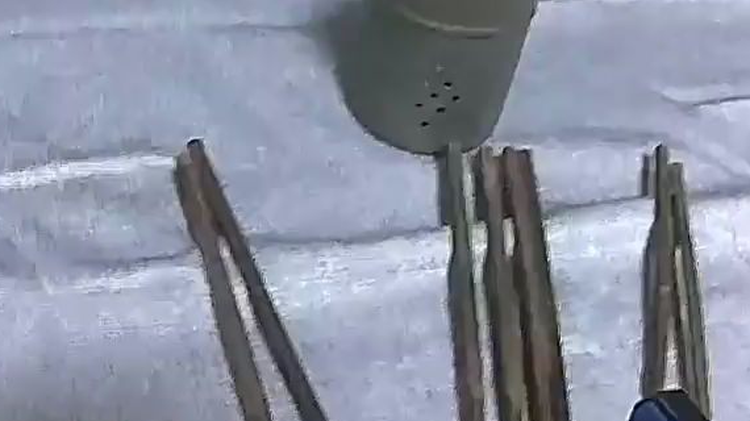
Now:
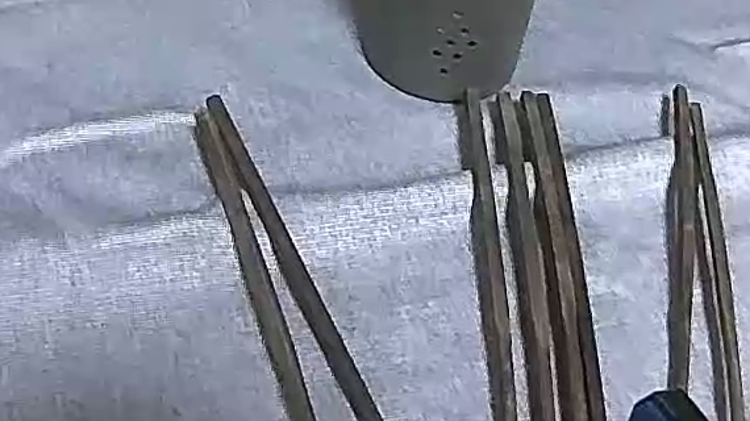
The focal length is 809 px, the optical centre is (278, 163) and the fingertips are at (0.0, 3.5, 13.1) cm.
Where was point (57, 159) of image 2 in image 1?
[34, 196]
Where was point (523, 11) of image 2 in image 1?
[508, 66]
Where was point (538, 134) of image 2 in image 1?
[518, 190]
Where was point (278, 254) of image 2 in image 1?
[253, 303]
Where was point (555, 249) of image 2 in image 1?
[532, 307]
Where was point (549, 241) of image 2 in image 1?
[525, 299]
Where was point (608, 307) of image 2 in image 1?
[582, 367]
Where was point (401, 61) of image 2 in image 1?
[384, 111]
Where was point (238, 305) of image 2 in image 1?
[212, 355]
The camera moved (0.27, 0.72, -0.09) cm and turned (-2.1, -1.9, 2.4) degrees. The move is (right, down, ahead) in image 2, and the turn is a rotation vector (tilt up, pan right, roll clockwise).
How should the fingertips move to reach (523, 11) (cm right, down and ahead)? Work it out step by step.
Match in image 1: (508, 66)
Lens distortion: too large to triangulate
Depth by eye ≈ 34.0 cm
Right of the camera ≈ 10.8 cm
Down from the camera ≈ -6.7 cm
Offset = (right, down, depth) − fingertips = (10.8, -6.7, 34.0) − (0.0, 3.5, 13.1) = (10.8, -10.2, 20.9) cm
Between the fingers? no
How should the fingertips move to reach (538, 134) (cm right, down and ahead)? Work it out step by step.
Match in image 1: (518, 190)
Lens distortion: too large to triangulate
Depth by eye ≈ 33.5 cm
Right of the camera ≈ 11.2 cm
Down from the camera ≈ -1.2 cm
Offset = (right, down, depth) − fingertips = (11.2, -1.2, 33.5) − (0.0, 3.5, 13.1) = (11.2, -4.7, 20.4) cm
Between the fingers? no
